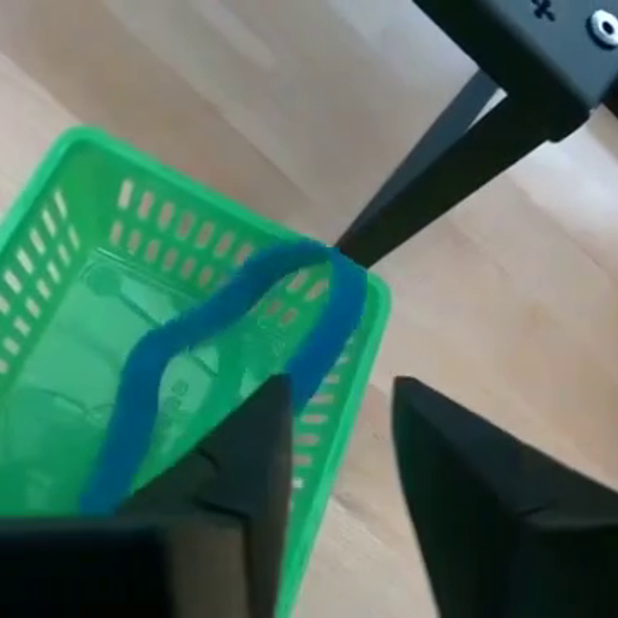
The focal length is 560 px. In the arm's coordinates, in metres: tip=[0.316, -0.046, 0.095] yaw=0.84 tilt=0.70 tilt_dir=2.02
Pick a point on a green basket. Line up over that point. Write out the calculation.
Green basket: pixel (84, 368)
Where the gripper would land: (233, 434)
Error right in the picture ≈ -0.055 m
Error up in the picture ≈ 0.022 m
Picture right, in the arm's axes = (cos(yaw), sin(yaw)) = (cos(0.84), sin(0.84)) = (0.667, 0.745)
Picture up, in the arm's axes = (-sin(yaw), cos(yaw)) = (-0.745, 0.667)
Move = error right × picture right + error up × picture up = -0.055 × (0.667, 0.745) + 0.022 × (-0.745, 0.667) = (-0.053, -0.026) m
New position = tip + move = (0.316, -0.046) + (-0.053, -0.026) = (0.263, -0.072) m
Distance to move = √((-0.053)² + (-0.026)²) = 0.059 m
Lined up already (within 0.02 m)? 0.059 ≥ 0.02, so no
